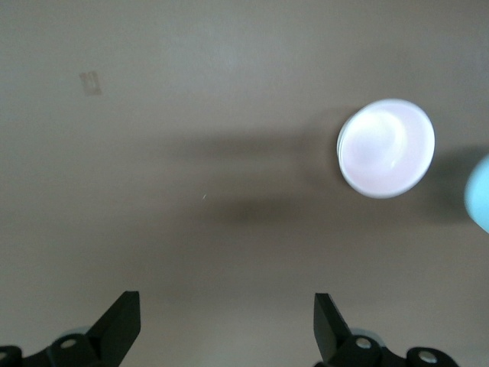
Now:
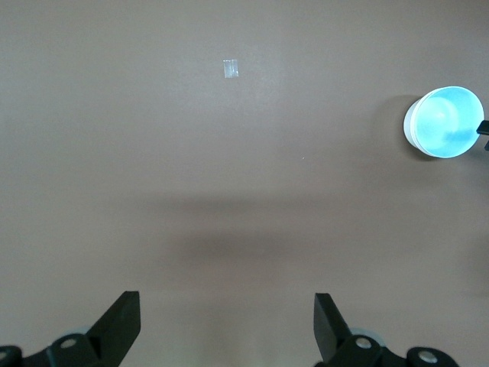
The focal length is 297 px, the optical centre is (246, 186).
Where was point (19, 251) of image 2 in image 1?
out of view
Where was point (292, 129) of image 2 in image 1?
[185, 159]
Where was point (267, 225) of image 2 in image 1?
[168, 273]
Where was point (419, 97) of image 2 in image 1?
[356, 110]
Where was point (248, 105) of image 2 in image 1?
[122, 130]
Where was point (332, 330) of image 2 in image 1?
on the gripper
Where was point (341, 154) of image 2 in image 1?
[252, 187]
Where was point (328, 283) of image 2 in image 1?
[250, 332]
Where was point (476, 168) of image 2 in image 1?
[429, 197]
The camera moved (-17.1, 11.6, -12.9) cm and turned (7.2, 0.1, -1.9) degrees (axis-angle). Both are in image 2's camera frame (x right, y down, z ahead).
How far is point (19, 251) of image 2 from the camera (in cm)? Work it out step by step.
Same point in image 1: out of view, so can't triangulate
Estimated depth ≈ 57.6 cm
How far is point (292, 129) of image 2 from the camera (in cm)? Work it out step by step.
Same point in image 1: (185, 159)
Lens distortion: small
With the camera's turn undone = (185, 159) rotated by (-7.2, -0.1, 1.9) degrees = (185, 194)
Parallax in x = 185 − 292 = -107 px
Pixels from centre = 185 − 246 = -61 px
Depth = (focal length × move right − pixels from centre × move ahead) ÷ parallax = (297 × (-17.1) − (-61) × (-12.9)) ÷ (-107) = (-5078.7 − 786.9) ÷ (-107) = -5865.6 ÷ (-107) = 54.8 cm
